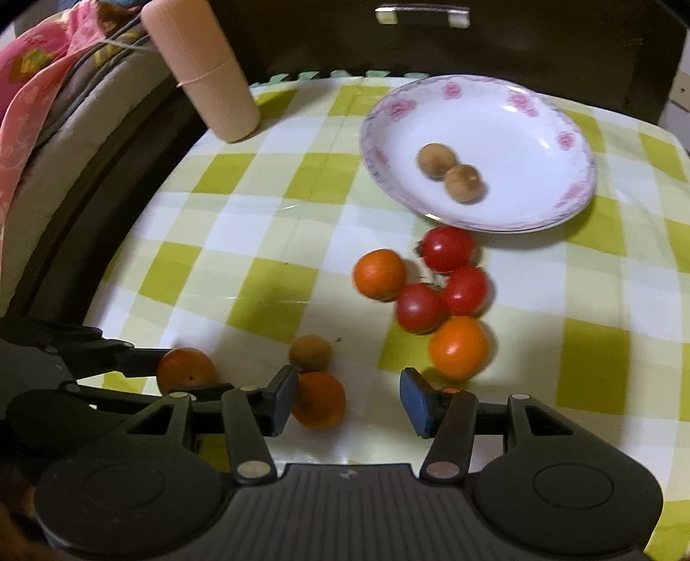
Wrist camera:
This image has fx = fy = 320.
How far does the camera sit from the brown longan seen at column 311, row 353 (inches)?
About 7.3 inches.
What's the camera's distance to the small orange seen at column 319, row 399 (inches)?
About 6.4 inches.
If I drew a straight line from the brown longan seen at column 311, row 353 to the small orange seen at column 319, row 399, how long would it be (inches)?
About 1.2 inches.
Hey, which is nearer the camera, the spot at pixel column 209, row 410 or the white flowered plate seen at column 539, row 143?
The spot at pixel column 209, row 410.
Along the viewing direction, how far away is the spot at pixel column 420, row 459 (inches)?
About 6.3 inches.
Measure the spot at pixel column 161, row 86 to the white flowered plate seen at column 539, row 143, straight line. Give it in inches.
About 16.3 inches.
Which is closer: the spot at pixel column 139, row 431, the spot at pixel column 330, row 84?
The spot at pixel column 139, row 431.
